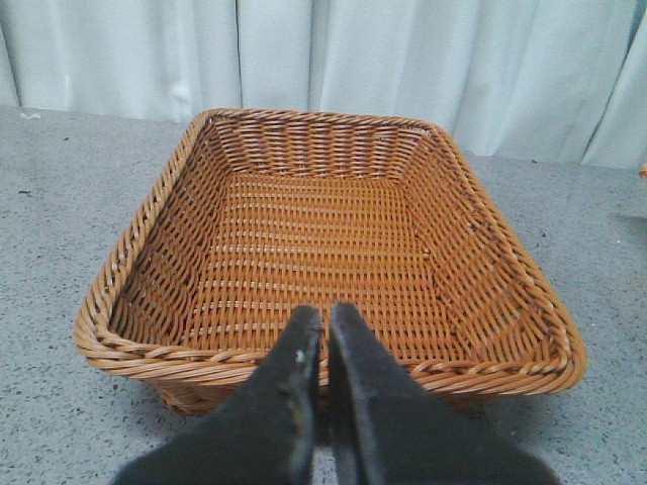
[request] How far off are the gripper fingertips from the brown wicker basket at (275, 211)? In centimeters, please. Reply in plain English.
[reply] Distance from the fingertips to the brown wicker basket at (275, 211): 32cm.
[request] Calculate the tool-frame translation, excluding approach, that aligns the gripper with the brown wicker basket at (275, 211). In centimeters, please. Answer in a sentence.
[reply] It's 4cm left and 7cm down.
